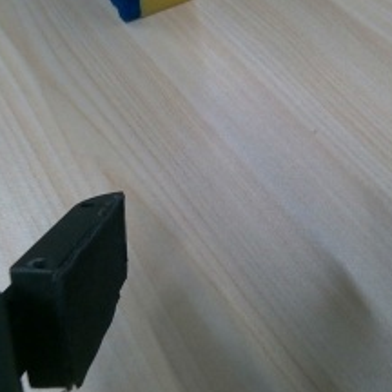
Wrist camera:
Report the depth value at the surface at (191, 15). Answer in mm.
The camera is 166 mm from the surface at (191, 15).
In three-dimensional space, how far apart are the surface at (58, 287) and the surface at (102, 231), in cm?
About 1.8 cm apart.
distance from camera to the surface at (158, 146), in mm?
Maybe 140 mm.
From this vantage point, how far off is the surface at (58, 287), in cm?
It's 6.4 cm away.
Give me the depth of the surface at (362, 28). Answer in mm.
It's 160 mm away.
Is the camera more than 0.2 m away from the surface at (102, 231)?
No
